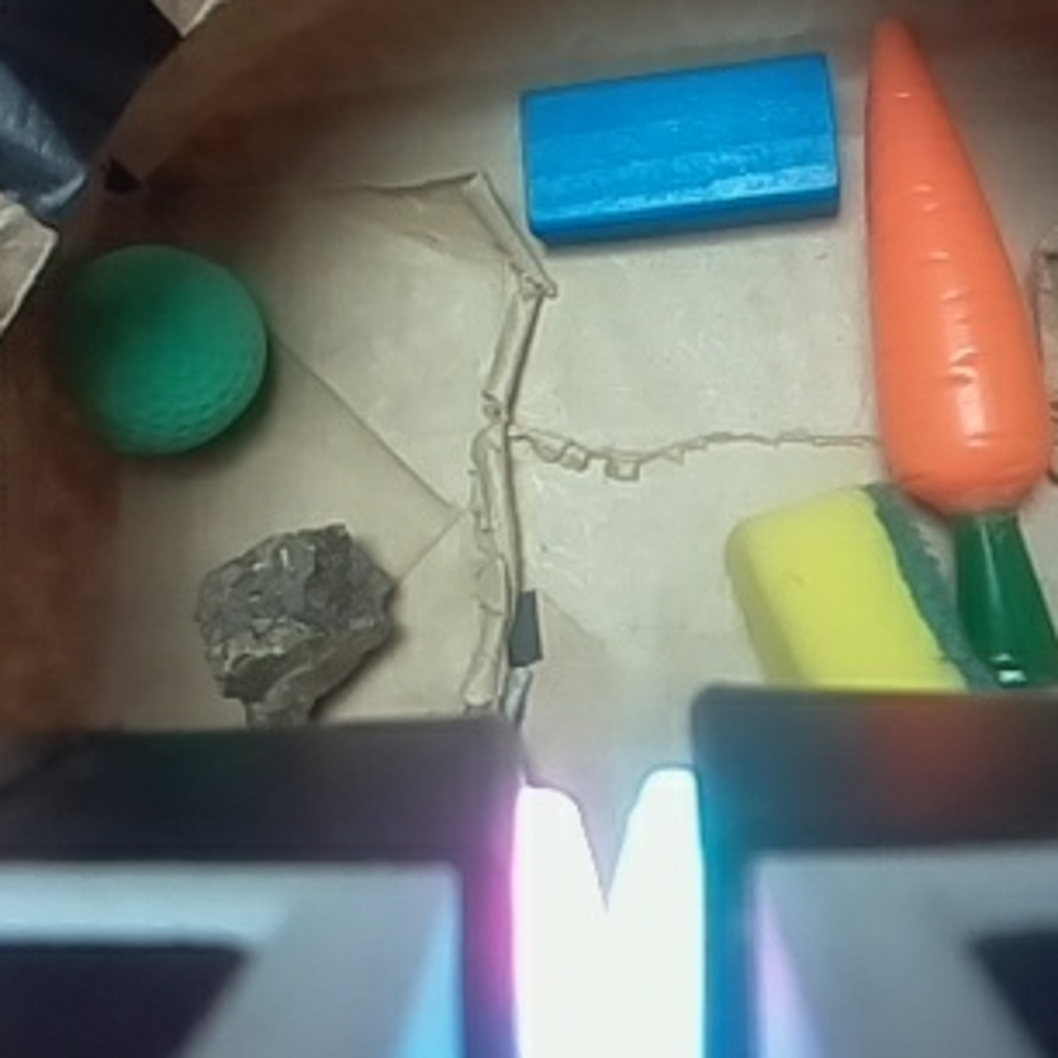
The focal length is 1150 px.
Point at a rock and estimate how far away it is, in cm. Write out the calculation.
Position in the image: (288, 613)
Opposite edges: (219, 682), (359, 548)
Span in the image = √((359 - 219)² + (682 - 548)²) = 194 px
Actual span ≈ 3.7 cm
Distance = focal length × actual span / span in the image = 1150 × 3.7 / 194 = 21.9 cm
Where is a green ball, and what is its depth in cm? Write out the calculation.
Position in the image: (167, 340)
Opposite edges: (164, 247), (164, 451)
Span in the image = 451 - 247 = 204 px
Actual span ≈ 4.3 cm
Distance = focal length × actual span / span in the image = 1150 × 4.3 / 204 = 24.2 cm
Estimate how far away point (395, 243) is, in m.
0.248
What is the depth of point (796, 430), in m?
0.227
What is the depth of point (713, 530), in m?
0.227
